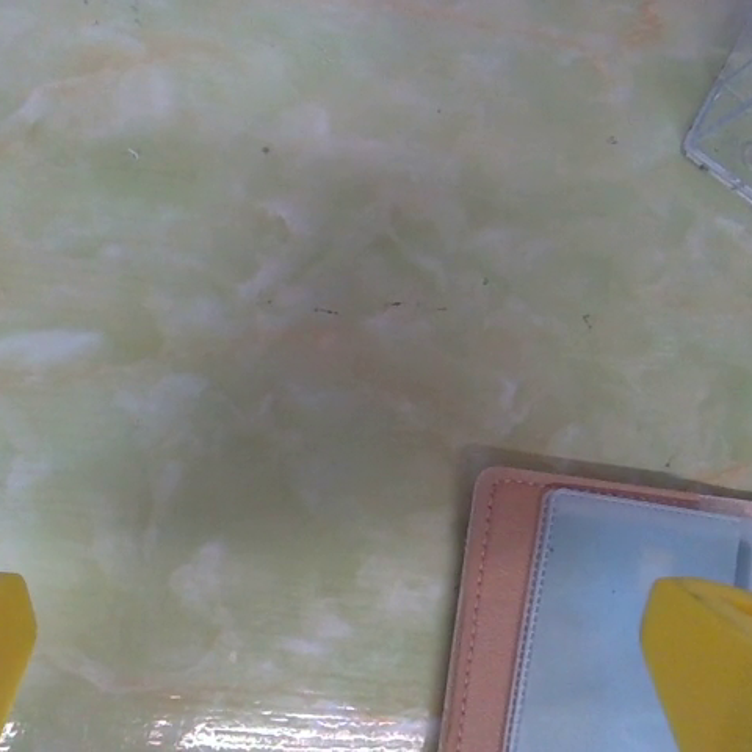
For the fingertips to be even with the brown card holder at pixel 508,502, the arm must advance 2 inches.
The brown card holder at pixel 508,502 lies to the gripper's right.
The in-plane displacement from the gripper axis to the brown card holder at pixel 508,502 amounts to 2 inches right and 1 inch down.
